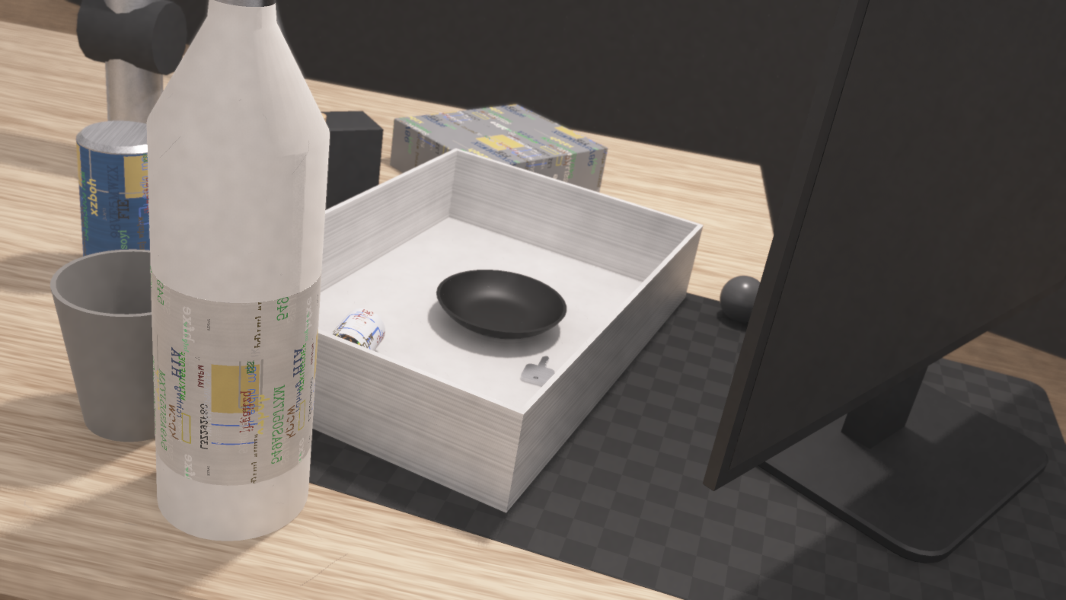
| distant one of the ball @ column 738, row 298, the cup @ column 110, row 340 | ball |
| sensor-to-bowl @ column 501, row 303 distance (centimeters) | 86.1 |
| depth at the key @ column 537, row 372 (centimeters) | 77.0 |
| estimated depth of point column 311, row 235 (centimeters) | 51.0 |
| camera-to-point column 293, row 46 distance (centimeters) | 442.3 |
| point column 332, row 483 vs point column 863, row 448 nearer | point column 332, row 483 |
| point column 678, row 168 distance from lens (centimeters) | 127.8 |
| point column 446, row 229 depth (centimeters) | 99.1 |
